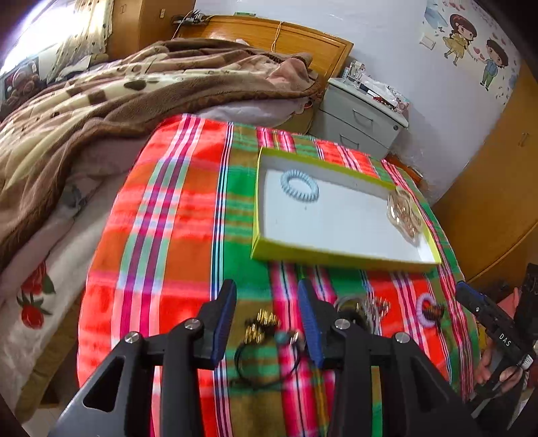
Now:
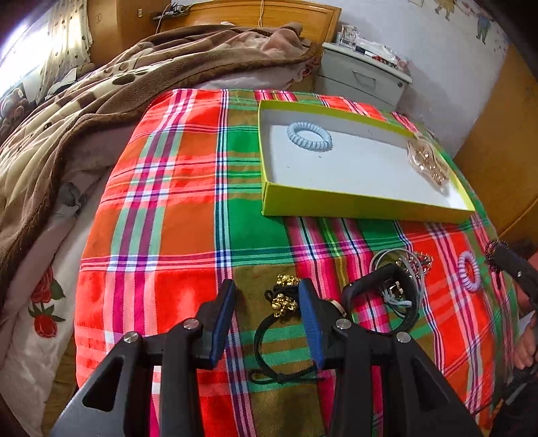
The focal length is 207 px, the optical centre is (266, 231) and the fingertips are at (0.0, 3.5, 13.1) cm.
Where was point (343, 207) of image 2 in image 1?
[319, 258]
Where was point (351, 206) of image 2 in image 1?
[326, 257]
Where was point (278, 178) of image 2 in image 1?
[267, 226]
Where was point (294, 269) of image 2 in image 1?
[271, 306]
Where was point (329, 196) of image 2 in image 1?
[307, 250]
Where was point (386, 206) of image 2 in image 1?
[355, 259]
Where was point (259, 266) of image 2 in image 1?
[244, 300]
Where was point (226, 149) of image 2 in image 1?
[225, 189]
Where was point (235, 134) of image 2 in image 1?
[235, 176]
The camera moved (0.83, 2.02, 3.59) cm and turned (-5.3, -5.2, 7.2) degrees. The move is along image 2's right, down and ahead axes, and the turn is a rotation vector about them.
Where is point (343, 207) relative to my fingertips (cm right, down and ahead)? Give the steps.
Match in image 1: (319, 258)
Lens distortion: too large to triangulate
Depth by eye ≈ 15.2 cm
Right of the camera ≈ 6.0 cm
Down from the camera ≈ -1.8 cm
Offset = (right, down, depth) - fingertips = (6.0, -1.8, 15.2) - (0.0, 3.5, 13.1) = (6.0, -5.3, 2.1) cm
Between the fingers? no
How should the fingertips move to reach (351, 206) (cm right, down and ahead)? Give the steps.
Match in image 1: (326, 257)
Lens distortion: too large to triangulate
Depth by eye ≈ 15.0 cm
Right of the camera ≈ 6.6 cm
Down from the camera ≈ -1.9 cm
Offset = (right, down, depth) - fingertips = (6.6, -1.9, 15.0) - (0.0, 3.5, 13.1) = (6.6, -5.4, 1.9) cm
Between the fingers? no
